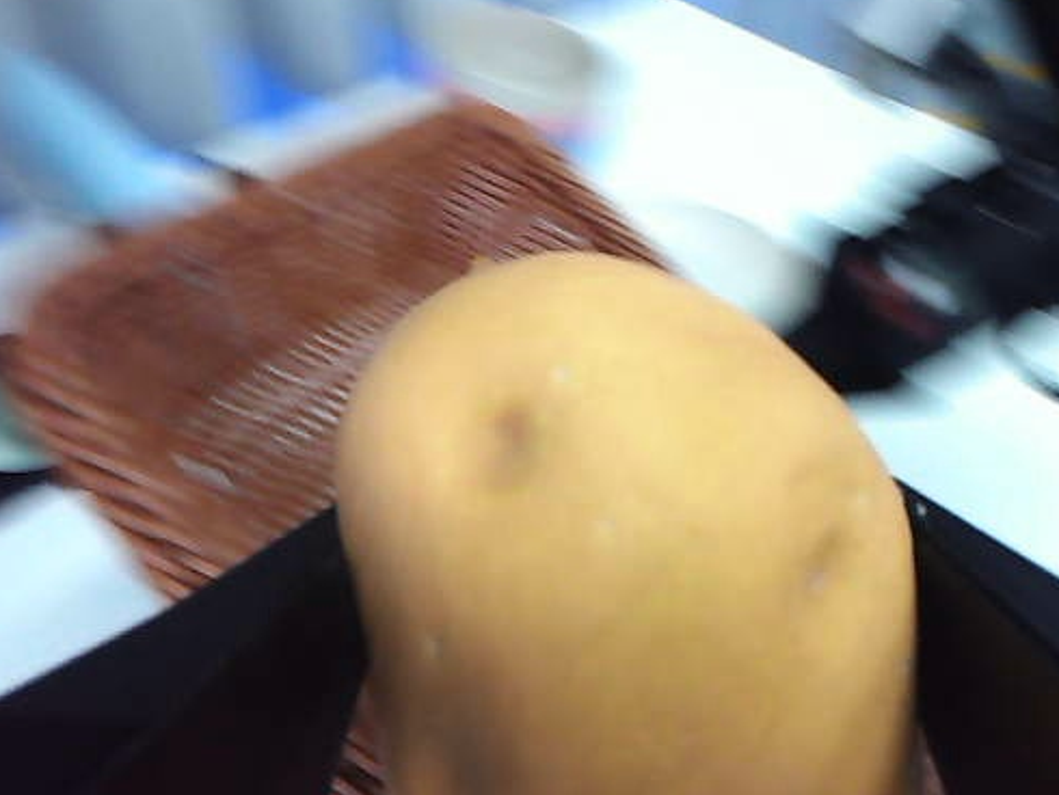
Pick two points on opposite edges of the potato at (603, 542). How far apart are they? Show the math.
True span ~ 5.9 cm
Endpoints: (344, 542), (910, 542)
Apparent span = 910 - 344 = 566 px
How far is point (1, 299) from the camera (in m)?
0.637
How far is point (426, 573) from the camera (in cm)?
8.7
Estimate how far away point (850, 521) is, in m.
0.094
